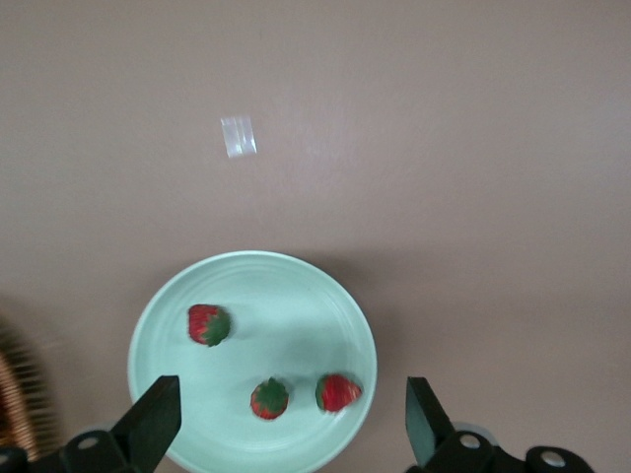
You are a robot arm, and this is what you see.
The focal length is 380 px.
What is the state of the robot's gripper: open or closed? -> The gripper is open, with its two fingers spread apart.
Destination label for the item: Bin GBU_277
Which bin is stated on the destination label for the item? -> Bin GBU_277
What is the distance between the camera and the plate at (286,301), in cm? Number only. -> 32.5
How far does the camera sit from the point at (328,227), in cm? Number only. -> 32.5
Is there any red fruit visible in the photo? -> Yes, there is.
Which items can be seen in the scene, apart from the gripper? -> A plate, strawberries, a piece of clear tape-like material, and a brown bristly object.
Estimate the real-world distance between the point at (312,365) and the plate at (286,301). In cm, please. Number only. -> 6.1
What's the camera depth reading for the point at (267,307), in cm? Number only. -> 32.5
